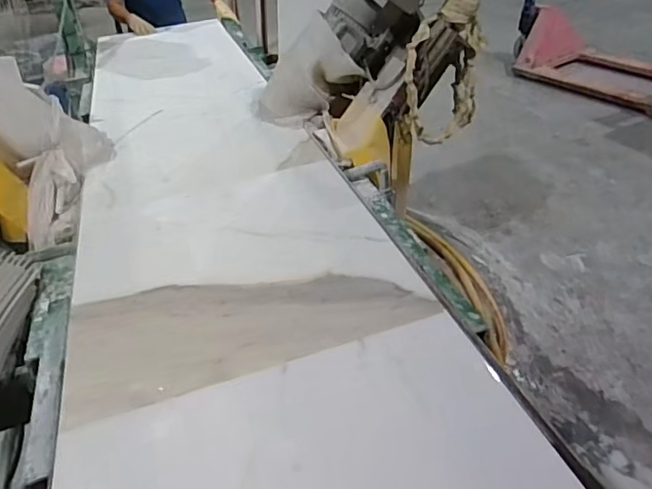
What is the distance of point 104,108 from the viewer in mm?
1819

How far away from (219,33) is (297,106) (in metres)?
1.046

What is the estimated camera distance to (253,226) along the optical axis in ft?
3.840

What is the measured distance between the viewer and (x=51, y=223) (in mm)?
1368

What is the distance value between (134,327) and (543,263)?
1.692 meters

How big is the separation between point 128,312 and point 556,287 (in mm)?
1608

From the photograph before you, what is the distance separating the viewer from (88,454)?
734mm

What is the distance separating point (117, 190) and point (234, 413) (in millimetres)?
772

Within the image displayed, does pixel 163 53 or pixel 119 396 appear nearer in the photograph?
pixel 119 396

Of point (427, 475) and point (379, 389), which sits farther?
point (379, 389)

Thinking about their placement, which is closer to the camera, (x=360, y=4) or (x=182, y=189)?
(x=182, y=189)

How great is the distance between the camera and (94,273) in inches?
42.18

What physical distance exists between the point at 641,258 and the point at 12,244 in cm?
214.8

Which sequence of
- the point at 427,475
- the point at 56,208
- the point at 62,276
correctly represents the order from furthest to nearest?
the point at 56,208 → the point at 62,276 → the point at 427,475

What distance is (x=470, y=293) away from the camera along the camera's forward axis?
6.692ft

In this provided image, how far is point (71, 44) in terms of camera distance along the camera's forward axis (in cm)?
227.8

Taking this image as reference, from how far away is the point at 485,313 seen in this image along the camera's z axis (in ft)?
6.435

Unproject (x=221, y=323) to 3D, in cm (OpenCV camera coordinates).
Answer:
(-17.2, 12.8, 91.6)

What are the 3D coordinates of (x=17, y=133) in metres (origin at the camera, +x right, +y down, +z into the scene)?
(-0.769, -0.279, 1.346)

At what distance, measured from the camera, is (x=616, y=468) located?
149.9 cm

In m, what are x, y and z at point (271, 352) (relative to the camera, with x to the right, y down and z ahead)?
(-0.084, 0.165, 0.867)

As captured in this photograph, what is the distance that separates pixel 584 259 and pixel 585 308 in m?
0.244

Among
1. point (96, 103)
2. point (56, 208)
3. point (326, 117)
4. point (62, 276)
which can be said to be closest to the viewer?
point (62, 276)
